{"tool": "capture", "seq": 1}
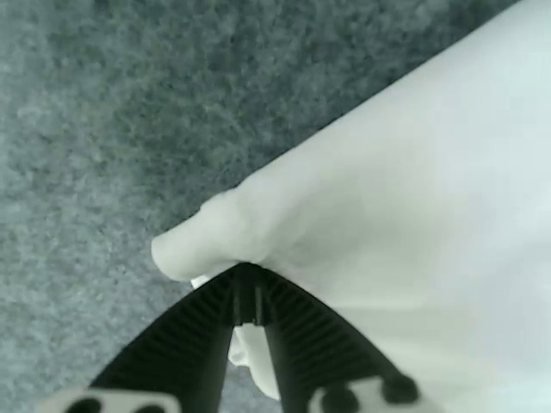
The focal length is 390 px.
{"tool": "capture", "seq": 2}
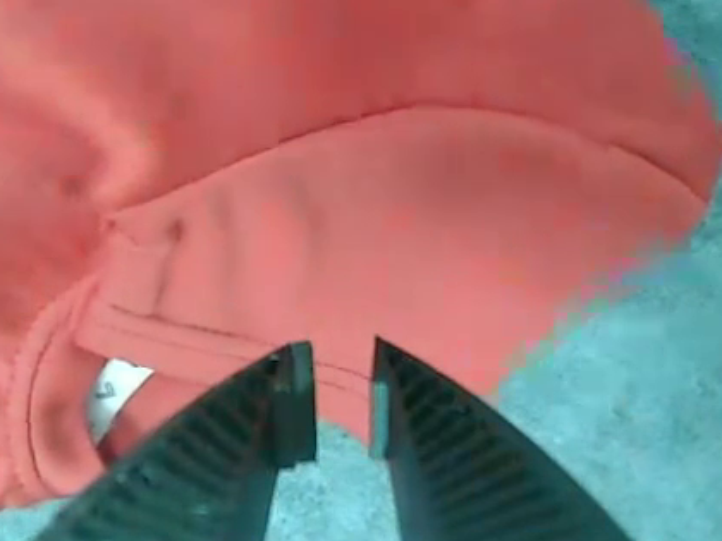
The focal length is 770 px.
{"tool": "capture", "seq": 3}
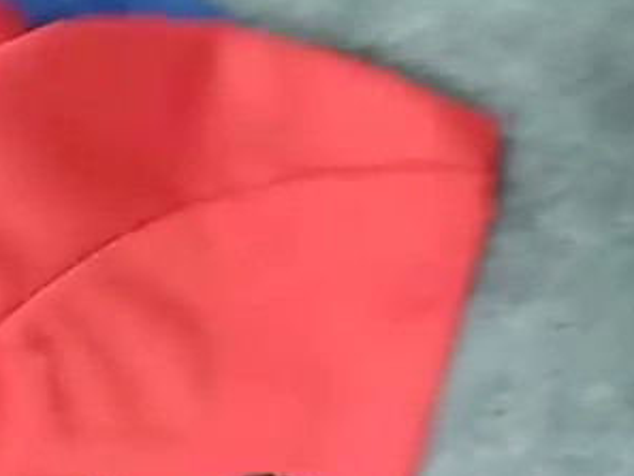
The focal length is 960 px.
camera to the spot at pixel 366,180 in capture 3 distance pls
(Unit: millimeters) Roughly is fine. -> 240 millimetres.
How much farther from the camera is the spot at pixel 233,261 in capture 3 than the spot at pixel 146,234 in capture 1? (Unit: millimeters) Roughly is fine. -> 128 millimetres.
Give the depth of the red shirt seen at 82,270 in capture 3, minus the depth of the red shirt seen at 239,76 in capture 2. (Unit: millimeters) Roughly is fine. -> 102 millimetres.
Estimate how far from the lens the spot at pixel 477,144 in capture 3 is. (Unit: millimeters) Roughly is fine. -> 240 millimetres.
